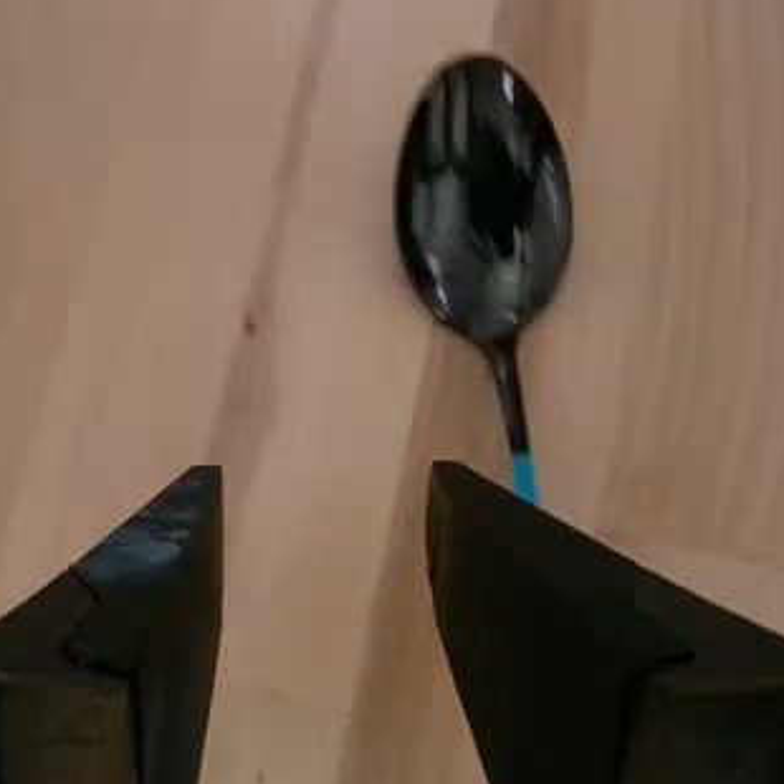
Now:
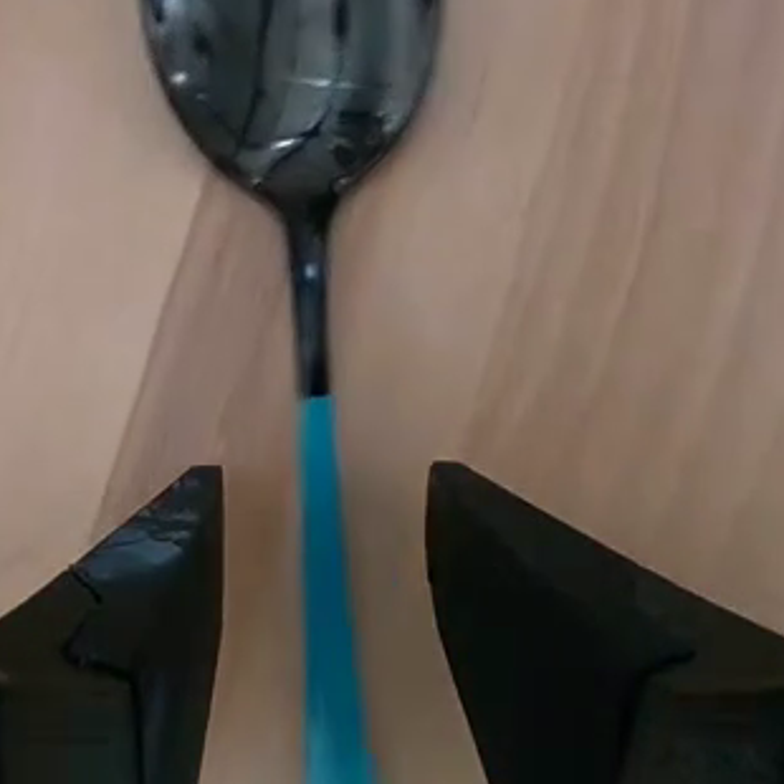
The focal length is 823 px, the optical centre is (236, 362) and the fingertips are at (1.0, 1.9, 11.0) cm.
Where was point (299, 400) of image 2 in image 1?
[512, 458]
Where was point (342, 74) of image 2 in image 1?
[516, 253]
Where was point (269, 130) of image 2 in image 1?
[472, 290]
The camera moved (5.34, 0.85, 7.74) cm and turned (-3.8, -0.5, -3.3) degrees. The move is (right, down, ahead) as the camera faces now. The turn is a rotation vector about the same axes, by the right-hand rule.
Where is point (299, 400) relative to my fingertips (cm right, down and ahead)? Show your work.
Match in image 1: (512, 458)
Lens distortion: small
Without the rotation = (512, 458) rotated by (3.8, 0.5, 3.3) degrees = (514, 419)
Parallax in x = 514 - 299 = 215 px
Pixels from centre = 514 - 236 = 278 px
Depth = (focal length * move right - pixels from centre * move ahead) / parallax = (823 * 5.34 - 278 * 7.74) / 215 = (4394.82 - 2151.72) / 215 = 2243.1 / 215 = 10.4 cm
Right of the camera = (x - centre x) * depth / focal length = (299 - 236) * 10.4 / 823 = 0.8 cm
Down from the camera = (y - centre y) * depth / focal length = (400 - 362) * 10.4 / 823 = 0.5 cm
From the fingertips = (right, down, depth) - fingertips = (0.8, 0.5, 10.4) - (1.0, 1.9, 11.0) = (-0.2, -1.4, -0.6) cm
Between the fingers? maybe
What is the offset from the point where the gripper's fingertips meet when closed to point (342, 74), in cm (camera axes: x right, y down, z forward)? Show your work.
Match in image 1: (516, 253)
Lens distortion: small
Without the rotation = (516, 253) rotated by (3.8, 0.5, 3.3) degrees = (534, 213)
Parallax in x = 534 - 342 = 192 px
Pixels from centre = 534 - 236 = 298 px
Depth = (focal length * move right - pixels from centre * move ahead) / parallax = (823 * 5.34 - 298 * 7.74) / 192 = (4394.82 - 2306.52) / 192 = 2088.3 / 192 = 10.9 cm
Right of the camera = (x - centre x) * depth / focal length = (342 - 236) * 10.9 / 823 = 1.4 cm
Down from the camera = (y - centre y) * depth / focal length = (74 - 362) * 10.9 / 823 = -3.8 cm
From the fingertips = (right, down, depth) - fingertips = (1.4, -3.8, 10.9) - (1.0, 1.9, 11.0) = (0.4, -5.7, -0.1) cm
Between the fingers? no
